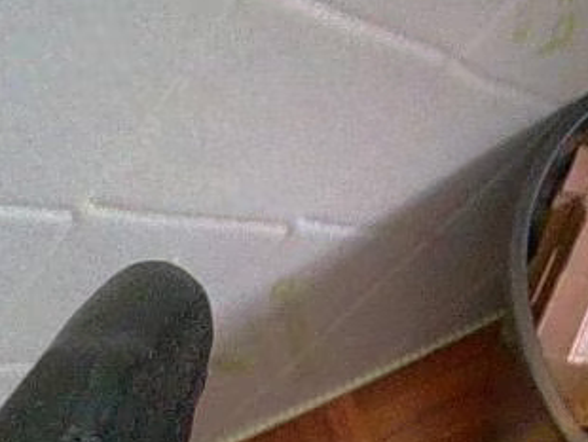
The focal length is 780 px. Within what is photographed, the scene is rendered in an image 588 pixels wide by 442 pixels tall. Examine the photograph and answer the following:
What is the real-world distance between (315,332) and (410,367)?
160mm

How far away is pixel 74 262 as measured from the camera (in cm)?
32.4

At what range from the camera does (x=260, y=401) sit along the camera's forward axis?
56.8cm

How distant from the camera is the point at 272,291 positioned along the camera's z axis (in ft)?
1.401

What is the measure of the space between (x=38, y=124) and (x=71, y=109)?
1.1cm

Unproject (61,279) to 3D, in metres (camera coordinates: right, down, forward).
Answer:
(-0.095, 0.025, 0.330)

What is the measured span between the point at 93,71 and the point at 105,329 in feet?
0.581

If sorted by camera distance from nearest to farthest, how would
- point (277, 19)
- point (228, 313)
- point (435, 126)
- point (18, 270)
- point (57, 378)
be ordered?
point (57, 378) → point (277, 19) → point (18, 270) → point (435, 126) → point (228, 313)

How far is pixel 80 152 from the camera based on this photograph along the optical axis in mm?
272

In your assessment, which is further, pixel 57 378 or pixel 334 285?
pixel 334 285

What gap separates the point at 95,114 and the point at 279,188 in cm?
10.4

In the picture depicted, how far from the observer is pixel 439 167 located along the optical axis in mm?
393

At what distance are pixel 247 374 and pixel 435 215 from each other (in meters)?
0.173

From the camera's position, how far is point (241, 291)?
411 millimetres

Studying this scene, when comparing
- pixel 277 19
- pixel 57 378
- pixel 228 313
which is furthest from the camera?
pixel 228 313

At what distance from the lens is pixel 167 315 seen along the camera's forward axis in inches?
3.53

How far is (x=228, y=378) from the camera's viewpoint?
503 mm

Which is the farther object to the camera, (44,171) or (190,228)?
(190,228)

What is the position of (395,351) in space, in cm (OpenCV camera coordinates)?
(8.0, 10.3, 60.2)

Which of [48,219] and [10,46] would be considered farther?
[48,219]

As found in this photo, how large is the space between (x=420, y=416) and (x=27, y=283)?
0.385 meters

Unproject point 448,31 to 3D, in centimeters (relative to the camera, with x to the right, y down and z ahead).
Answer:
(6.1, -7.5, 30.5)

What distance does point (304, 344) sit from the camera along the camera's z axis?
51.4 cm
